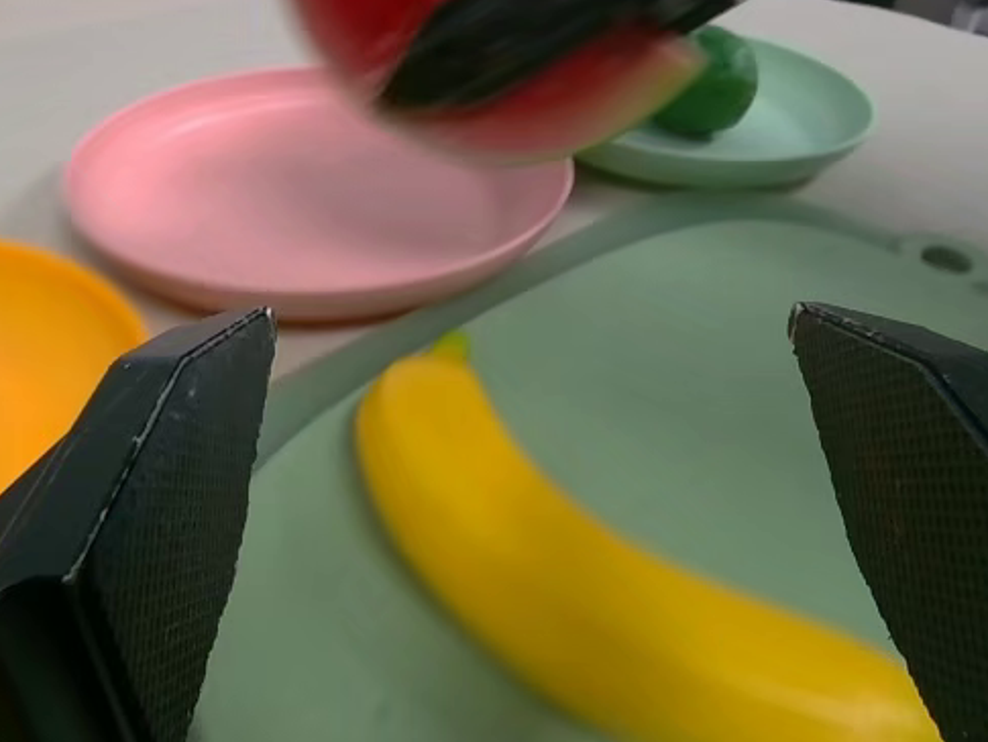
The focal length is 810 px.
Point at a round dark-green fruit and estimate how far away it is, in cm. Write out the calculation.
Position in the image: (718, 84)
Endpoints: (679, 137), (742, 37)
Size in pixels = √((742 − 679)² + (137 − 37)²) = 118 px
True size ≈ 5.6 cm
Depth = focal length × true size ÷ size in pixels = 810 × 5.6 ÷ 118 = 38.4 cm
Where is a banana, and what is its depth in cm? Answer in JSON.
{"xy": [606, 588], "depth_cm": 16.1}
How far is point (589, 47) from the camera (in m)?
0.214
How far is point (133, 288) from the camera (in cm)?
27.9
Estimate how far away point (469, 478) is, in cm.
18.5
